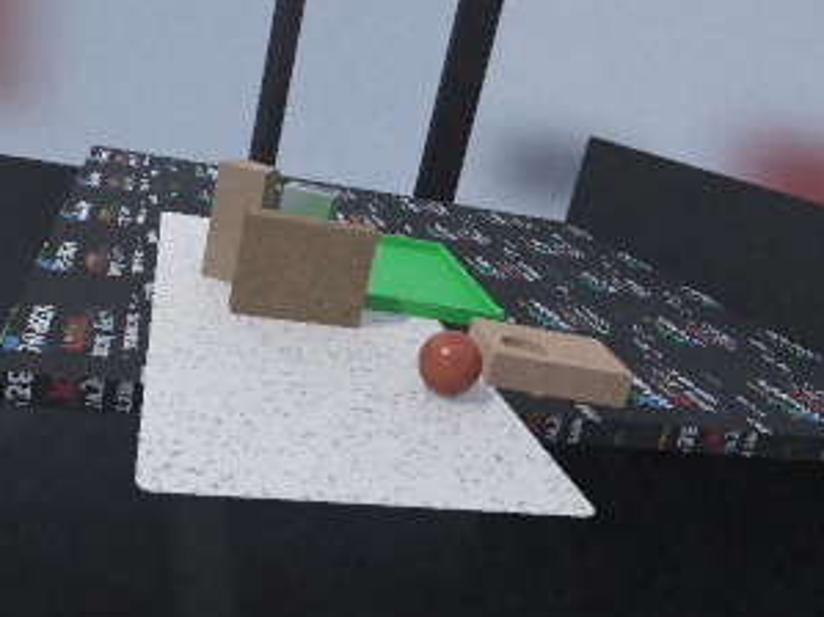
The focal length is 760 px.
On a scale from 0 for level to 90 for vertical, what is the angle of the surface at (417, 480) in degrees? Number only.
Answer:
0
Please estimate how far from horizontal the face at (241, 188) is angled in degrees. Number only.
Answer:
90
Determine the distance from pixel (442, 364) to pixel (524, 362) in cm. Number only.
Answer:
10.8
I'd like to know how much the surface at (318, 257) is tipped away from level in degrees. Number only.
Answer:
90
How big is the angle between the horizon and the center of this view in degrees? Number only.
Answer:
18
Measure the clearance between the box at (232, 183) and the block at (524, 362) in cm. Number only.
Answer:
24.4
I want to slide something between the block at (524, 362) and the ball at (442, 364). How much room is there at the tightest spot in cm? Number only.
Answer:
3.0
